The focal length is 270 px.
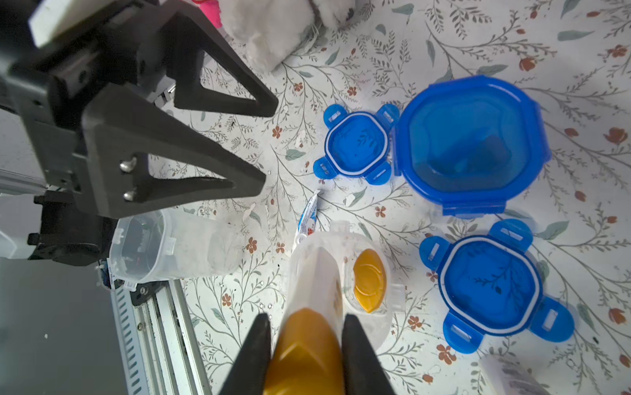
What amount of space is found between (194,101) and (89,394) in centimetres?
50.5

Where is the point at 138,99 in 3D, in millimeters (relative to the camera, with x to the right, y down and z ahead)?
(-75, -39, 108)

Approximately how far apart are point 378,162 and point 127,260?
302 millimetres

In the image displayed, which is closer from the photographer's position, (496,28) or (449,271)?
(449,271)

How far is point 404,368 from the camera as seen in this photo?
0.943ft

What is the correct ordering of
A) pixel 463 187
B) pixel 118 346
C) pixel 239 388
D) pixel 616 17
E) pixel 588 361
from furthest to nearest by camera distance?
pixel 118 346 > pixel 616 17 > pixel 588 361 > pixel 463 187 > pixel 239 388

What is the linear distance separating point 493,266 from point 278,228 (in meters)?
0.25

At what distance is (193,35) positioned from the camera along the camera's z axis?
0.16m

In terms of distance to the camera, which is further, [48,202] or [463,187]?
[48,202]

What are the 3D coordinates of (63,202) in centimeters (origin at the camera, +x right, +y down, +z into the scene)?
(-31.8, 0.5, 32.3)

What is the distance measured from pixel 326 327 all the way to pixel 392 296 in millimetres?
243

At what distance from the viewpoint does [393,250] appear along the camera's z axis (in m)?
0.31

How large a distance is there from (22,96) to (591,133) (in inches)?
16.80

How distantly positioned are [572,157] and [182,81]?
365 mm

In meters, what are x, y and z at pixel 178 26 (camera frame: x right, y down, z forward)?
(-0.082, -0.096, 0.150)

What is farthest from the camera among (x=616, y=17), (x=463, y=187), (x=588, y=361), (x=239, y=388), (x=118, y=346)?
(x=118, y=346)

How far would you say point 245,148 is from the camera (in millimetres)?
426

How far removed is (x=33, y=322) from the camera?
520mm

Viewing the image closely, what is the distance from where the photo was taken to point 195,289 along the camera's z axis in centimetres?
40.2

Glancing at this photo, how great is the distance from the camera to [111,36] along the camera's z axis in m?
0.12

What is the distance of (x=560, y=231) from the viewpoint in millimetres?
265

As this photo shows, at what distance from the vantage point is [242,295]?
372 millimetres

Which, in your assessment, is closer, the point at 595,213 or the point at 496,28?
the point at 595,213
